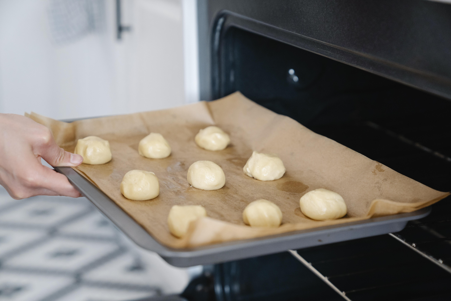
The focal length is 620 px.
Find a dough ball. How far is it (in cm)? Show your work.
Pixel: (323, 205)
Edge pixels: (299, 202), (346, 207)
Size in pixels = √((346 - 299)² + (207 - 202)²) = 47 px
Physical size ≈ 4.8 cm
Distance = focal length × physical size / size in pixels = 620 × 4.8 / 47 = 63.3 cm
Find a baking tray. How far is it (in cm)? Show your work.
Pixel: (238, 245)
Edge pixels: (57, 169), (425, 215)
Size in pixels = √((425 - 57)² + (215 - 169)²) = 371 px
Physical size ≈ 32.5 cm
Distance = focal length × physical size / size in pixels = 620 × 32.5 / 371 = 54.3 cm
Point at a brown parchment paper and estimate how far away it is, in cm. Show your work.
Pixel: (239, 187)
Edge pixels: (30, 117), (447, 193)
Size in pixels = √((447 - 30)² + (193 - 117)²) = 424 px
Physical size ≈ 48.9 cm
Distance = focal length × physical size / size in pixels = 620 × 48.9 / 424 = 71.5 cm
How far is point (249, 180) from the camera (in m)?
0.72
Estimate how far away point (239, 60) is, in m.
0.80
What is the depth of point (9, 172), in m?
0.66
